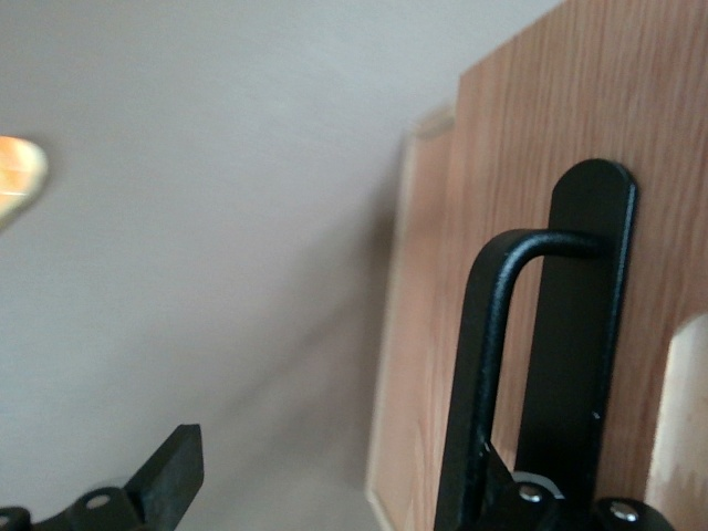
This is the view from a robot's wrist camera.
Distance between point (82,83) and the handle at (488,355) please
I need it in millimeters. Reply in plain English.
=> From point (82,83) to the handle at (488,355) it is 340 millimeters.
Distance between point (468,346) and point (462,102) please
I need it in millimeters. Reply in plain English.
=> From point (468,346) to point (462,102) it is 141 millimeters.
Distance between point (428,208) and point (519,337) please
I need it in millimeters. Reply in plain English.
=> From point (428,208) to point (519,337) it is 190 millimeters.
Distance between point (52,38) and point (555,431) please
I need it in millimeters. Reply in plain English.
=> From point (52,38) to point (555,431) it is 385 millimeters.
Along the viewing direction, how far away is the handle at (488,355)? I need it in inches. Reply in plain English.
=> The distance between the lens and the handle at (488,355) is 4.4 inches.
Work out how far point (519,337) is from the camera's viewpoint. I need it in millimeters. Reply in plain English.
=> Measured from the camera, point (519,337) is 156 millimeters away.
